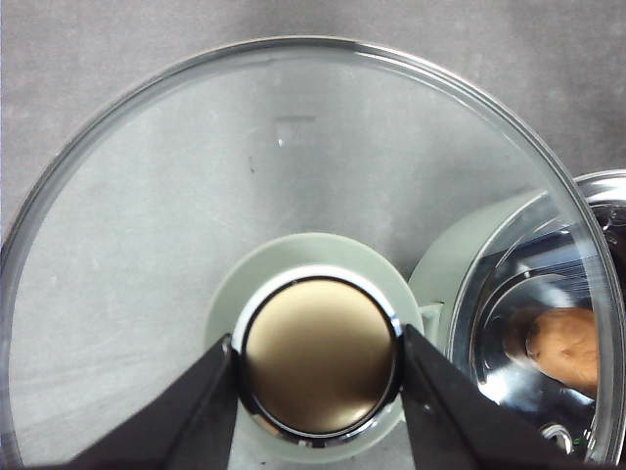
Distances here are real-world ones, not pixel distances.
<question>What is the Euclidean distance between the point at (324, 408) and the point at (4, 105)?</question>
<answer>43.5 centimeters</answer>
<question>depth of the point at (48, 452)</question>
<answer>31.0 centimeters</answer>
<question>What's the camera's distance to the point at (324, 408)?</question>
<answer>10.7 centimeters</answer>
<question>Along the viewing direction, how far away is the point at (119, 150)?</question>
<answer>39.4 centimeters</answer>
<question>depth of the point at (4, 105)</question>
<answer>39.5 centimeters</answer>
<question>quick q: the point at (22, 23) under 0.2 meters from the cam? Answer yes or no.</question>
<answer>no</answer>
